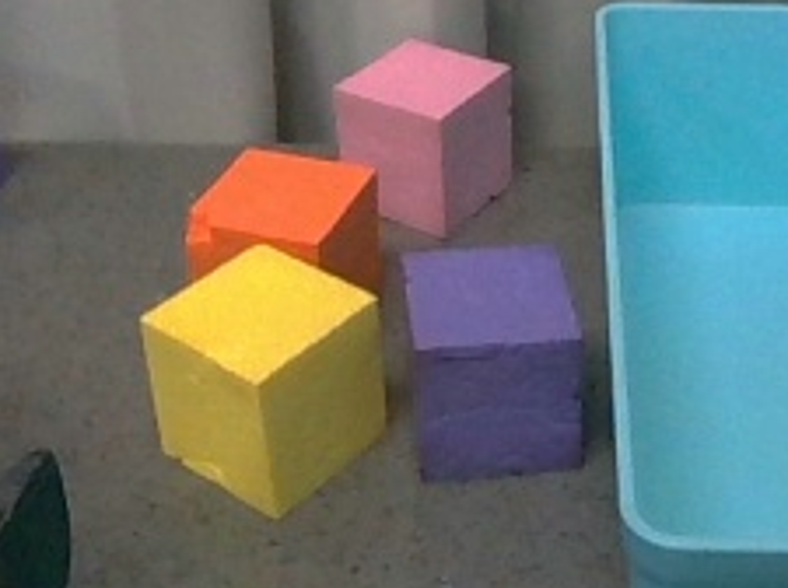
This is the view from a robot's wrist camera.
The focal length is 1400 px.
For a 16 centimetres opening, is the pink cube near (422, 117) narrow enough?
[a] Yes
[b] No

[a]

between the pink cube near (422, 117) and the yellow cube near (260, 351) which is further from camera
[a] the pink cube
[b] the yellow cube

[a]

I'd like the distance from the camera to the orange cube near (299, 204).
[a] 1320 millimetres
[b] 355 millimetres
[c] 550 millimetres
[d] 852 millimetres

[c]

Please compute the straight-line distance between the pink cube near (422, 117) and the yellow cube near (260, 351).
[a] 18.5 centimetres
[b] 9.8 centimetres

[a]

